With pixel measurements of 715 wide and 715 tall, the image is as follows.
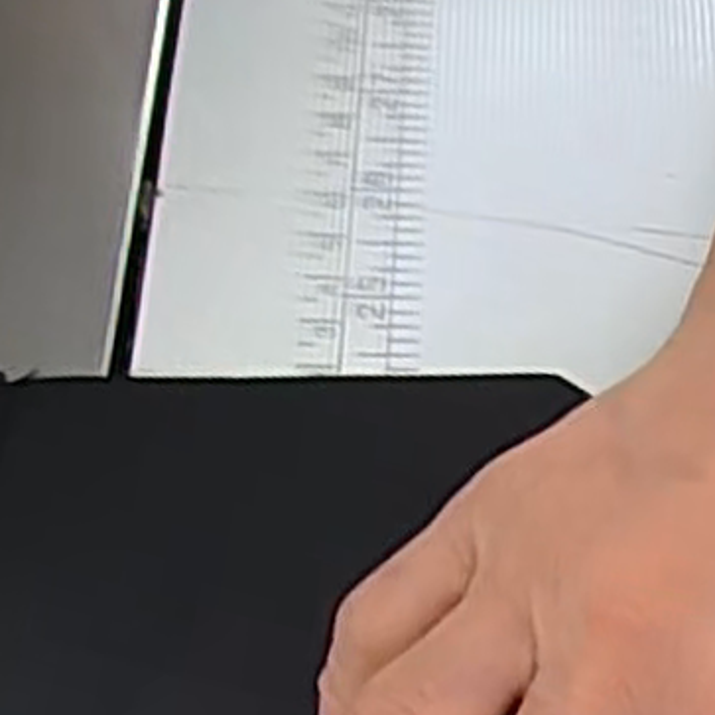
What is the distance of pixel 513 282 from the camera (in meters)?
0.276

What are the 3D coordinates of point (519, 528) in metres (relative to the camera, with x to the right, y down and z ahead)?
(0.023, 0.025, 0.205)

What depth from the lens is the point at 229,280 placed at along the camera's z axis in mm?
282

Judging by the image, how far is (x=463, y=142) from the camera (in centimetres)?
29.6

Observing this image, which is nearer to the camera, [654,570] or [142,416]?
[654,570]

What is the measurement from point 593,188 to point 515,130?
22mm

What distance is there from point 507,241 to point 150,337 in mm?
70

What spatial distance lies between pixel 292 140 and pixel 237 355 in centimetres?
5.2

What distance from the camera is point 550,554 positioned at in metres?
0.199

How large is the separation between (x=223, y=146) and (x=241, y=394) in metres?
0.059

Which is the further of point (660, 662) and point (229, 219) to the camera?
point (229, 219)

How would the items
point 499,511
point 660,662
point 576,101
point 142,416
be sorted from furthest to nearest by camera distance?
1. point 576,101
2. point 142,416
3. point 499,511
4. point 660,662

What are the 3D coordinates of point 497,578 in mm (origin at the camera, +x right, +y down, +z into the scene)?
(19, 31, 200)

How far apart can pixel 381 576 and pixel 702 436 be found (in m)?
0.052

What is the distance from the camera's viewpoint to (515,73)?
12.01 inches

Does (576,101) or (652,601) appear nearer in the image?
(652,601)

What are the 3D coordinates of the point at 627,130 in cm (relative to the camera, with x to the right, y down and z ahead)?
(5.5, -4.6, 29.3)

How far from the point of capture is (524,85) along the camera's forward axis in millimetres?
303

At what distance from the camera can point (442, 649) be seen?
195 millimetres

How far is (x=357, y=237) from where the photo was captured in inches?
11.26

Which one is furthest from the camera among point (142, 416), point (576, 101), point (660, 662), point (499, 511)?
point (576, 101)

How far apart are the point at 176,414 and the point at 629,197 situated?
0.098 m

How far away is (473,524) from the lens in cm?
21.2
